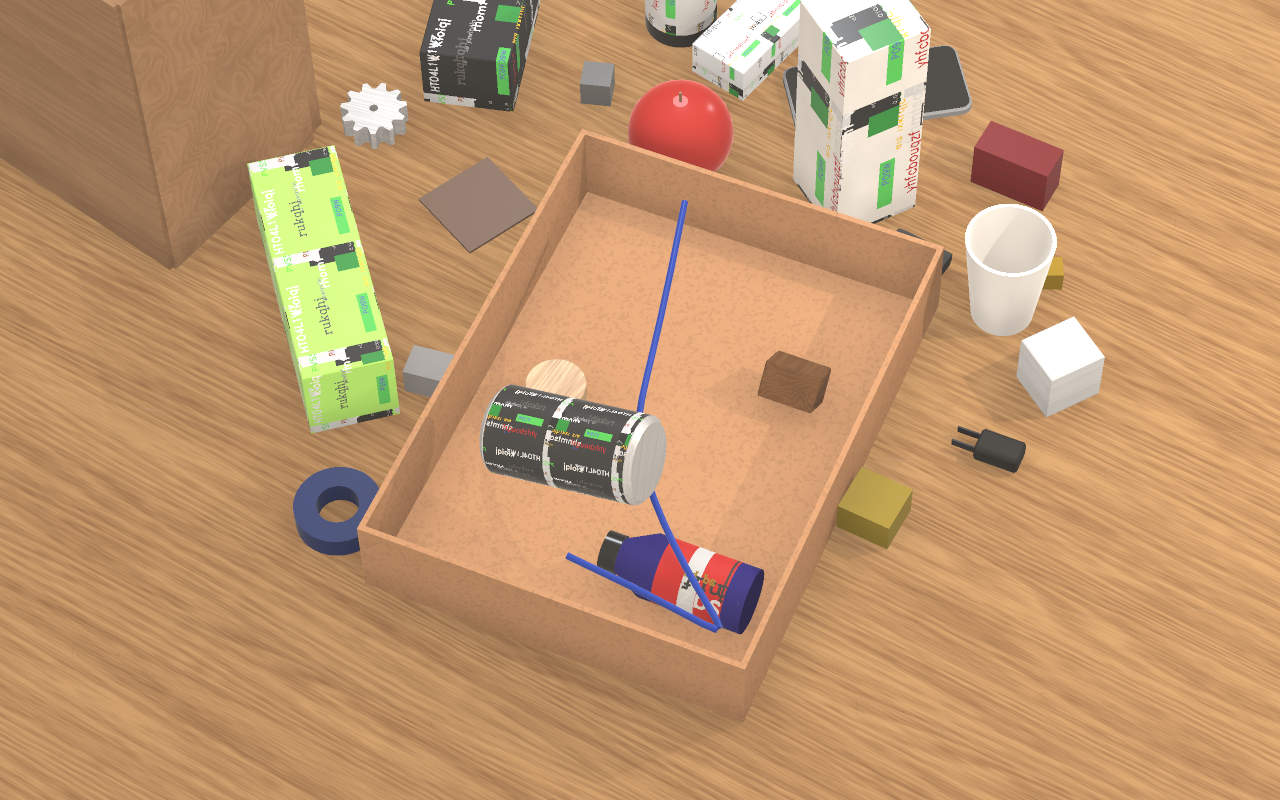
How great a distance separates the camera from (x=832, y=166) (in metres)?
2.56

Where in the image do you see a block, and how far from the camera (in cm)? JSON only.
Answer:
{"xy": [1016, 165], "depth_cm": 260.7}

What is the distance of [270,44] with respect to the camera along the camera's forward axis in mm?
2553

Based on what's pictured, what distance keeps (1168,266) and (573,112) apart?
494mm

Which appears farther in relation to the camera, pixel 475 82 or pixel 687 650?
pixel 475 82

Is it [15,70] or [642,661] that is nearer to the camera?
[642,661]

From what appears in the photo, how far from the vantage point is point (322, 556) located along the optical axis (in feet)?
8.07

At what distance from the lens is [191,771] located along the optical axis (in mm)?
2359

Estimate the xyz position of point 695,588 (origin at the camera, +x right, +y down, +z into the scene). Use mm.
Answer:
(40, 135, 2379)

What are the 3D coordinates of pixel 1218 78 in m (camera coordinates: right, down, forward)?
(0.471, -0.262, 2.710)

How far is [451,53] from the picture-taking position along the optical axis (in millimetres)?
2655

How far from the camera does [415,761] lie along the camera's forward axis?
2.36 metres

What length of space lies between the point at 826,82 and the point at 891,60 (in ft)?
0.18

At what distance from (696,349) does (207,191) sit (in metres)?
0.40

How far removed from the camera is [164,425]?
2529 mm

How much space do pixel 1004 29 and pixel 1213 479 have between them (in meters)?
0.46

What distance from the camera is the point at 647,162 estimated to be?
2.58 m

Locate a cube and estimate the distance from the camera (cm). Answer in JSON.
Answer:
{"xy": [597, 83], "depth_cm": 268.4}
